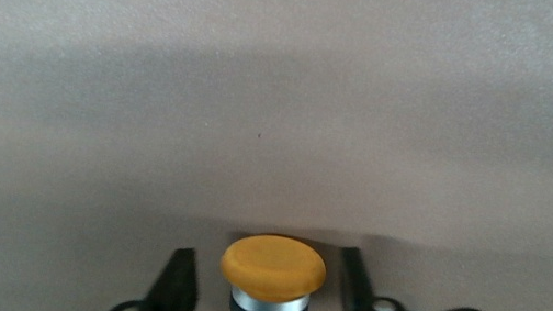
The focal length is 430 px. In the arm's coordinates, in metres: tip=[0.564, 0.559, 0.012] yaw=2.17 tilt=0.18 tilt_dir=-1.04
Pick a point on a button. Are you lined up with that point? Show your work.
Button: pixel (271, 277)
Spot straight below the gripper: (267, 267)
Error right in the picture ≈ 0.006 m
Error up in the picture ≈ 0.008 m (as if seen from straight overhead; perspective puts the point's pixel below the landing spot)
Picture right, in the arm's axes = (cos(yaw), sin(yaw)) = (cos(2.17), sin(2.17)) = (-0.564, 0.826)
Picture up, in the arm's axes = (-sin(yaw), cos(yaw)) = (-0.826, -0.564)
Move = error right × picture right + error up × picture up = 0.006 × (-0.564, 0.826) + 0.008 × (-0.826, -0.564) = (-0.010, 0.000) m
New position = tip + move = (0.564, 0.559) + (-0.010, 0.000) = (0.554, 0.559) m
Distance to move = √((-0.010)² + 0.000²) = 0.010 m
Lined up (within 0.02 m)? 0.010 < 0.02, so yes
